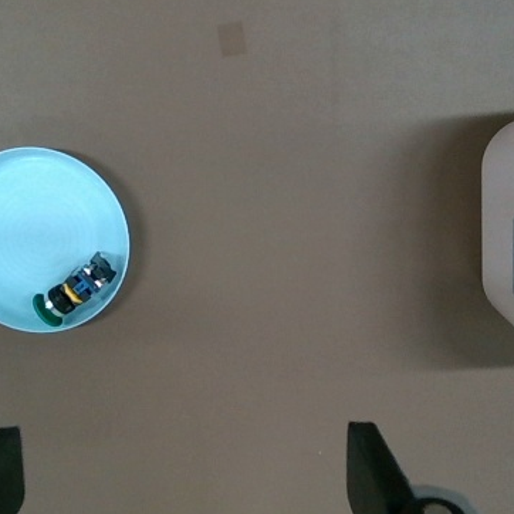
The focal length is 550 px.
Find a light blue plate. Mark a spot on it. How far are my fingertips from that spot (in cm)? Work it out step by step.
Where the fingertips would meet: at (188, 434), depth ~ 16.4 cm
Light blue plate: at (30, 212), depth ~ 54.6 cm
Ahead = object depth - fingertip depth = 54.6 - 16.4 = 38.2 cm
Right of the fingertips ~ -18.1 cm
Down from the fingertips ~ -7.6 cm
Distance = sqrt(ahead**2 + right**2 + down**2) = sqrt(38.2**2 + (-18.1)**2 + (-7.6)**2) = 42.9 cm
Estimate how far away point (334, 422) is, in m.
0.578
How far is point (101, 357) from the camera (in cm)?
57.3
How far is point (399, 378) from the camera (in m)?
0.567
